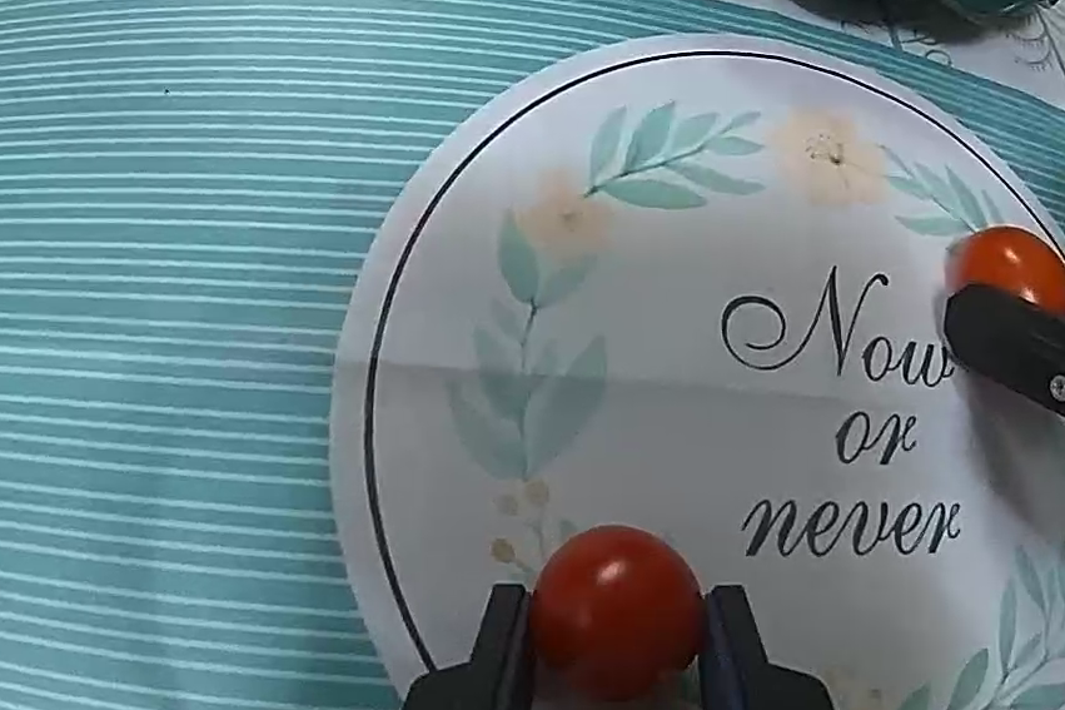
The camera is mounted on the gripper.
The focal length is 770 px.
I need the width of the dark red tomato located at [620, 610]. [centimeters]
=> roughly 2.7 cm
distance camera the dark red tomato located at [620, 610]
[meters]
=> The camera is 0.109 m from the dark red tomato located at [620, 610].
